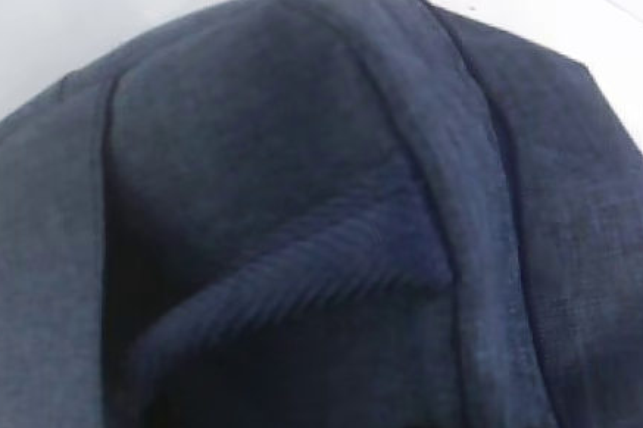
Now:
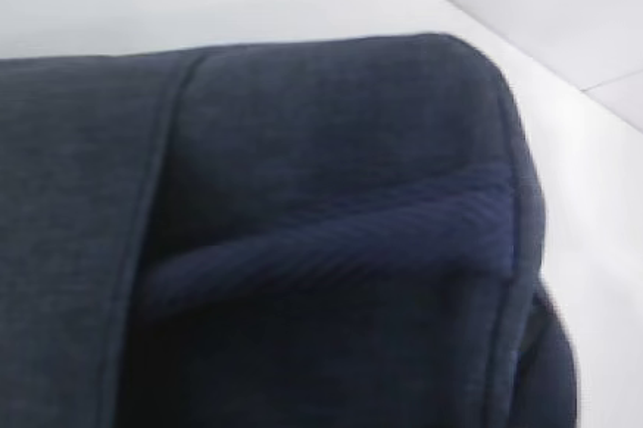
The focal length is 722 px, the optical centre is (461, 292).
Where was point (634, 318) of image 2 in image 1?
out of view
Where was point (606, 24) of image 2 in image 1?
out of view
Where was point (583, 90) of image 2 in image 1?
out of view
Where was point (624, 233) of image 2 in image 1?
out of view
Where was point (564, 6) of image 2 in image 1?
out of view
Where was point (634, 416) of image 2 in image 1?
out of view
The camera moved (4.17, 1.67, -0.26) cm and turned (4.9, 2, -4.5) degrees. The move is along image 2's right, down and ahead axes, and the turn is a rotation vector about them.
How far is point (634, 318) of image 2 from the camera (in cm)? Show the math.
Match in image 1: out of view, so can't triangulate
Depth ≈ 60.8 cm
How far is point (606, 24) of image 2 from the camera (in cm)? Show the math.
Match in image 1: out of view, so can't triangulate
Depth ≈ 49.9 cm
